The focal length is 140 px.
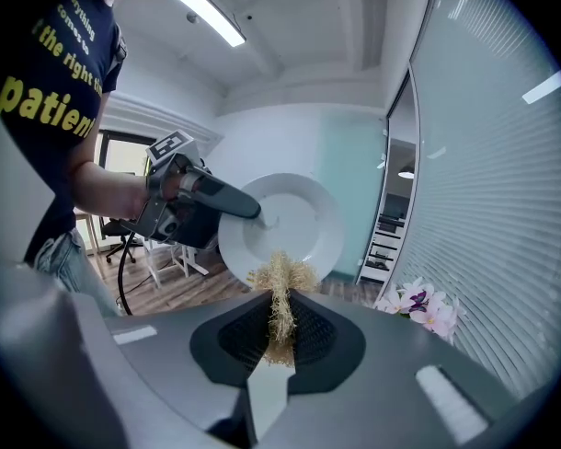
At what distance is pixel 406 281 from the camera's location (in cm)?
58.2

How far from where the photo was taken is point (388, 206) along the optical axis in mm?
2958

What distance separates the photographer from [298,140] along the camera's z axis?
1814mm

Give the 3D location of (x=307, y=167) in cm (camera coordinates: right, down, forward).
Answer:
(37.7, -79.1, 183.4)

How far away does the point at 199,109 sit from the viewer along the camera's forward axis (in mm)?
2031

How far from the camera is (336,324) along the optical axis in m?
0.062

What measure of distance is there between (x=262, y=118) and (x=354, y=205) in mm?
2025

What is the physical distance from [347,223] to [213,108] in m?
3.422

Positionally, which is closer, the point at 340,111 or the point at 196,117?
the point at 340,111

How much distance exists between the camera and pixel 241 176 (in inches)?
91.02

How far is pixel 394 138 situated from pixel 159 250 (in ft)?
12.636

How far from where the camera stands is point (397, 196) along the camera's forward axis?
286.1 centimetres

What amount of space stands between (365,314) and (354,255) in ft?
6.517

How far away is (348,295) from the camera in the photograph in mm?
1519

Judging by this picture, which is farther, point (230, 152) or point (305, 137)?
point (230, 152)

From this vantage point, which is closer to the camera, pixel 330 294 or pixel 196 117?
pixel 330 294

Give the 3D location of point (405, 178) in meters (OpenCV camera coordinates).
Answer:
(3.143, -1.140, 2.683)

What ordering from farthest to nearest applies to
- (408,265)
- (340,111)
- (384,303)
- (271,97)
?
(271,97)
(340,111)
(408,265)
(384,303)

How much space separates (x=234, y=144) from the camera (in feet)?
7.481

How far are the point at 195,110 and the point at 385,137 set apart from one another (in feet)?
10.682

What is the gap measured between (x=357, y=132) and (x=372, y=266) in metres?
2.003

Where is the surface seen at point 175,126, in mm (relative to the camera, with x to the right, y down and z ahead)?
(-1807, -1652, 1732)

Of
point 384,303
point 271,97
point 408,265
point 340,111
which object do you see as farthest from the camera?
point 271,97
